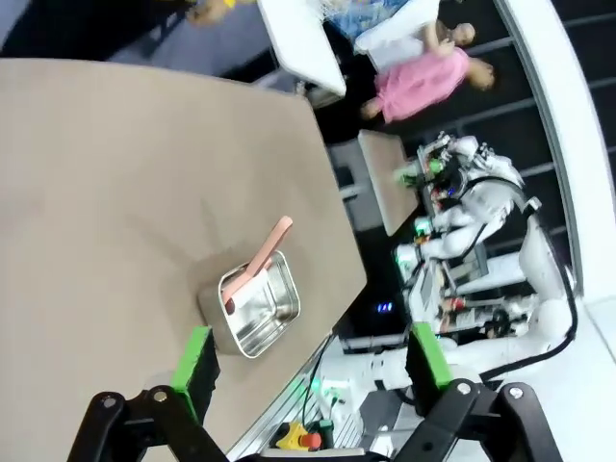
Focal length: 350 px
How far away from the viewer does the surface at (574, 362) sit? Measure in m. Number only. 2.279
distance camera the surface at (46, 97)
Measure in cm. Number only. 31.7
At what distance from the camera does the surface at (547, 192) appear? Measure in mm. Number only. 3241
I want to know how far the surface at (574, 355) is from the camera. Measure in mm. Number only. 2356
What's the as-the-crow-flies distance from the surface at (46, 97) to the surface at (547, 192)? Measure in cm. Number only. 419.5
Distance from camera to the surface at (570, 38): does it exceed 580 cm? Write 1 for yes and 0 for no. 0
